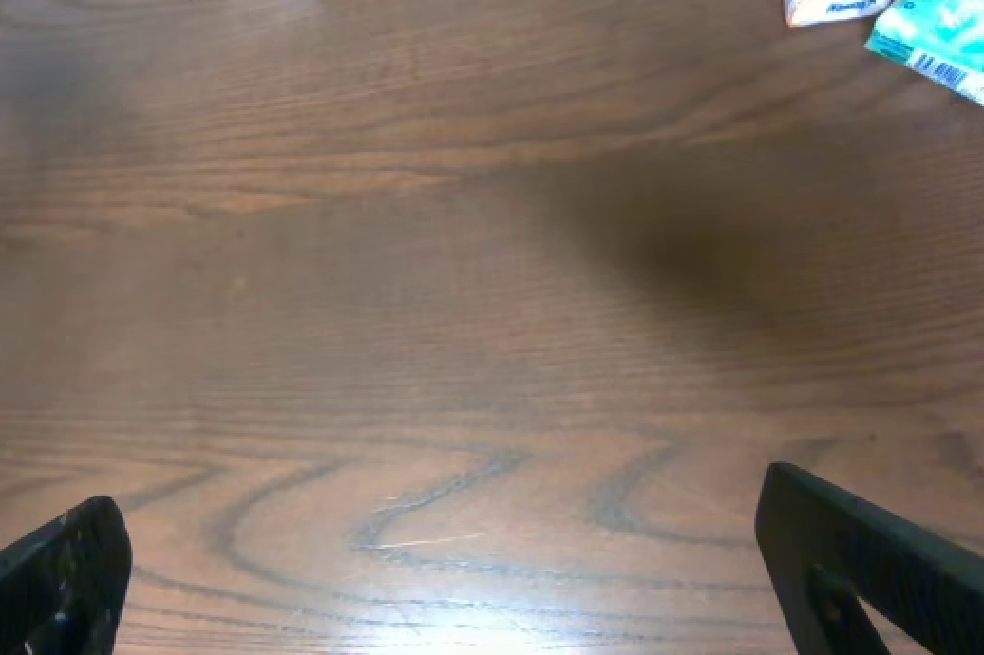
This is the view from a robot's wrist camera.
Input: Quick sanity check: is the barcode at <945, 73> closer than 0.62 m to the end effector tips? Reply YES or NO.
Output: YES
